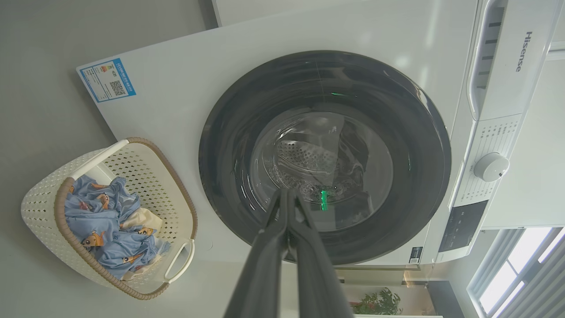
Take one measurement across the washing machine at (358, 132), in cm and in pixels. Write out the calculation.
Real span ≈ 75.3 cm
Edges: (113, 132), (517, 132)
Span in pixels = 517 - 113 = 404 px
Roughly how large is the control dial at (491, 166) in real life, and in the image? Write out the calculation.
Real span ≈ 5.1 cm
Edges: (483, 180), (499, 154)
Span in pixels = sqrt((499 - 483)^2 + (180 - 154)^2) = 31 px
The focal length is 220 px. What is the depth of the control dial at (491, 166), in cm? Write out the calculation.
Distance from the camera = focal length * real span / span in pixels = 220 * 5.1 / 31 = 36.2 cm
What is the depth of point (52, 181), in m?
0.307
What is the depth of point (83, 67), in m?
0.385
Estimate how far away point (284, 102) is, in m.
0.364
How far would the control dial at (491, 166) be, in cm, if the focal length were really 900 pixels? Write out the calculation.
Distance from the camera = focal length * real span / span in pixels = 900 * 5.1 / 31 = 148.1 cm
